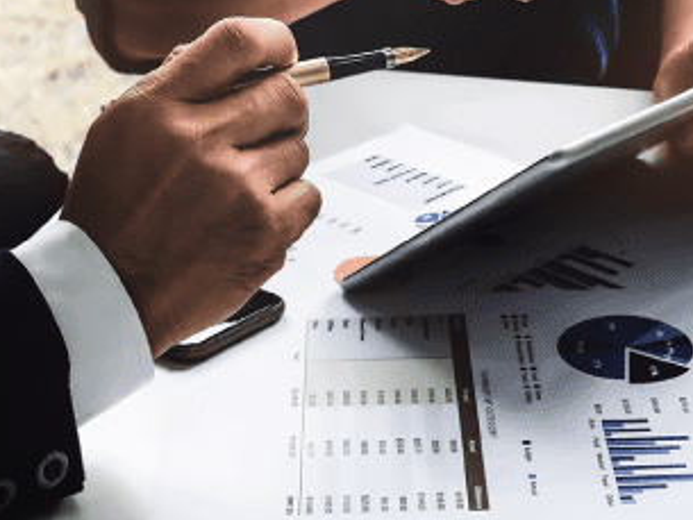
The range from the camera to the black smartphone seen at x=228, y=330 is 70.9 centimeters.
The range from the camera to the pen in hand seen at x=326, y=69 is 71.2 centimeters.
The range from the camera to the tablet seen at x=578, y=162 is 68.1 centimeters.
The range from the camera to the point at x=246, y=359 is 70.2 centimeters.
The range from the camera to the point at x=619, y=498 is 62.6 centimeters.
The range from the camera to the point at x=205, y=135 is 65.5 centimeters.
